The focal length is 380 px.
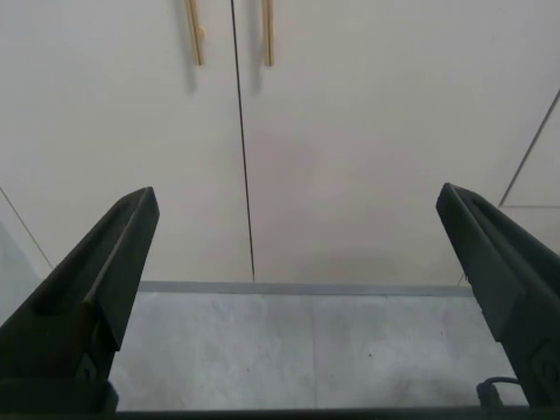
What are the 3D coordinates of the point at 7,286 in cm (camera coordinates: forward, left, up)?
(65.6, 48.7, -13.6)

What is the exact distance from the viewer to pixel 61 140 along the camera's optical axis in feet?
1.743

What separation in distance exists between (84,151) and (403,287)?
0.678 meters

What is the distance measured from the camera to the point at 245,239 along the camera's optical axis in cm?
66.6

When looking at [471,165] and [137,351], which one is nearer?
[471,165]

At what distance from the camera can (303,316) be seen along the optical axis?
0.815 metres

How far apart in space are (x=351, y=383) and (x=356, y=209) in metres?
0.347

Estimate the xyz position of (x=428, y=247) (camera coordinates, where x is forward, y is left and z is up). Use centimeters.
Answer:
(68.2, -26.6, -6.8)

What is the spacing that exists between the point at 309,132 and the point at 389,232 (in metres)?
0.246

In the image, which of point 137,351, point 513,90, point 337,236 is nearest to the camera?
point 513,90

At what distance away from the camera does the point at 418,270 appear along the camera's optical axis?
0.722 meters

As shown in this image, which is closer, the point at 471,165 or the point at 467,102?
the point at 467,102

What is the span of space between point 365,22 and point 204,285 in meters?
0.615

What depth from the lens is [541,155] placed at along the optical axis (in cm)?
54.5

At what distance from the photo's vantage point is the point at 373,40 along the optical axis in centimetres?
43.7

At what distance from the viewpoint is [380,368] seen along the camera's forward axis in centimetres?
73.9

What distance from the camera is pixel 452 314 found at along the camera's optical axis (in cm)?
82.5

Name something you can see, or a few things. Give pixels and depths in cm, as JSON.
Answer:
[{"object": "cabinet doors", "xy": [366, 128], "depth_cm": 51.5}]
